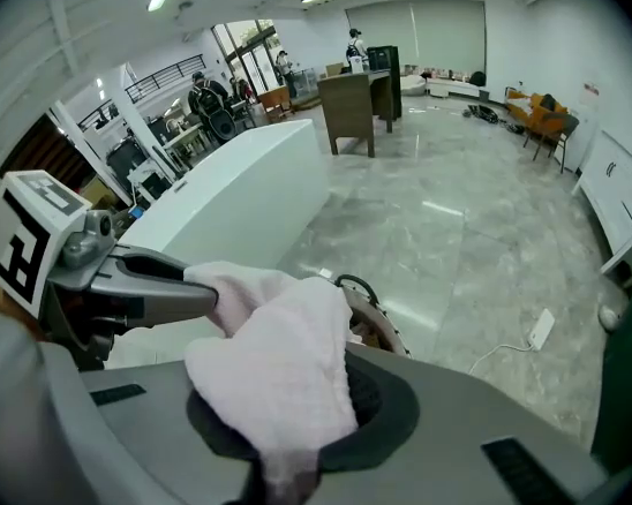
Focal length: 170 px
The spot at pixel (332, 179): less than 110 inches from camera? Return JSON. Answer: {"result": true}
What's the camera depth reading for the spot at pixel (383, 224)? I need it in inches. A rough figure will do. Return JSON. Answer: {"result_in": 41}
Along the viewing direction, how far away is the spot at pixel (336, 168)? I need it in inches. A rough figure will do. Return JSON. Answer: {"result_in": 61}
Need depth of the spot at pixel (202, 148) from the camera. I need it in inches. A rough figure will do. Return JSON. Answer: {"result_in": 116}
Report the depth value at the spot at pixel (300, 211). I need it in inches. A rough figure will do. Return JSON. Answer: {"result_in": 42}
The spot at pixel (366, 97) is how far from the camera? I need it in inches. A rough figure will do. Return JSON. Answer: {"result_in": 44}
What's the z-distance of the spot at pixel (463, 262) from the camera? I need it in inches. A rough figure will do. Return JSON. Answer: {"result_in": 31}
